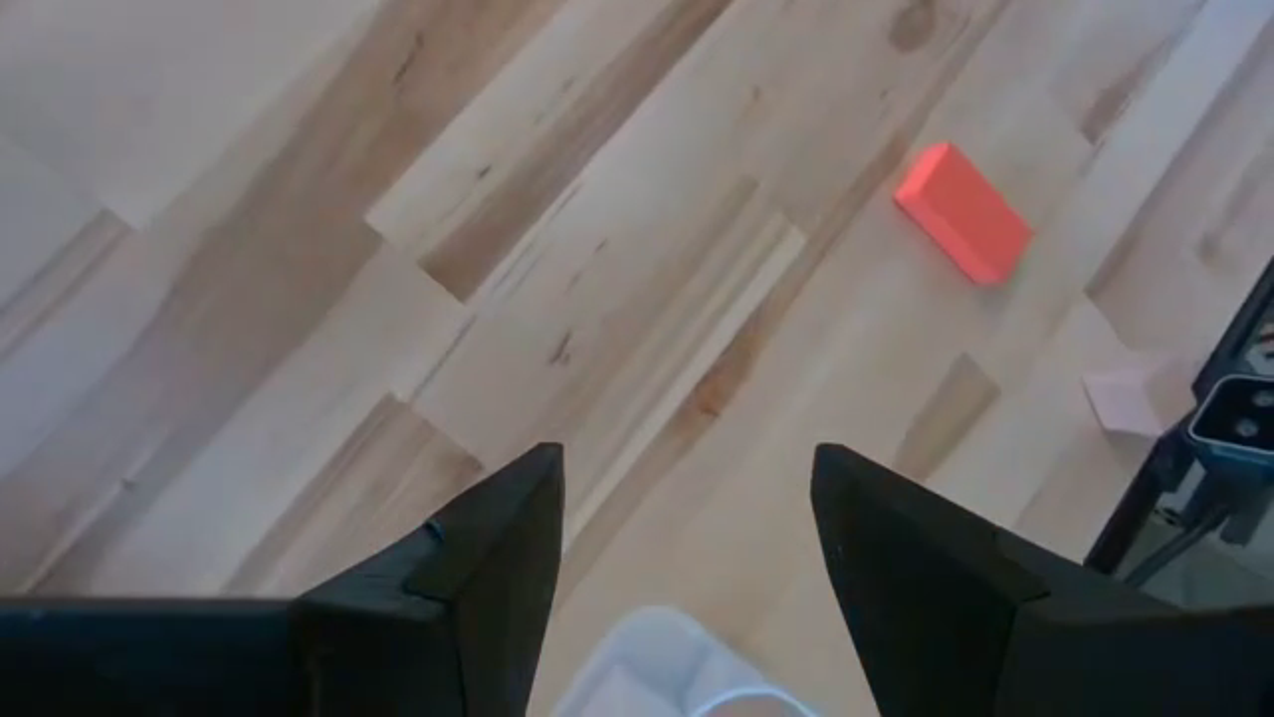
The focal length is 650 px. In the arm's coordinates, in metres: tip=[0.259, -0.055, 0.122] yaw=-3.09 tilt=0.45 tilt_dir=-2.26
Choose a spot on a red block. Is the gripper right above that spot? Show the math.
Red block: pixel (948, 198)
Where the gripper would land: (553, 407)
Error right in the image ~ 0.168 m
Error up in the image ~ 0.086 m
Image right, in the arm's axes = (cos(yaw), sin(yaw)) = (cos(-3.09), sin(-3.09)) = (-0.999, -0.052)
Image up, in the arm's axes = (-sin(yaw), cos(yaw)) = (0.052, -0.999)
Move = error right * image right + error up * image up = 0.168 * (-0.999, -0.052) + 0.086 * (0.052, -0.999) = (-0.163, -0.095) m
Target = tip + move = (0.259, -0.055) + (-0.163, -0.095) = (0.096, -0.150) m
Length of the move = sqrt((-0.163)**2 + (-0.095)**2) = 0.189 m
Lined up (within 0.02 m)? 0.189 >= 0.02, so no
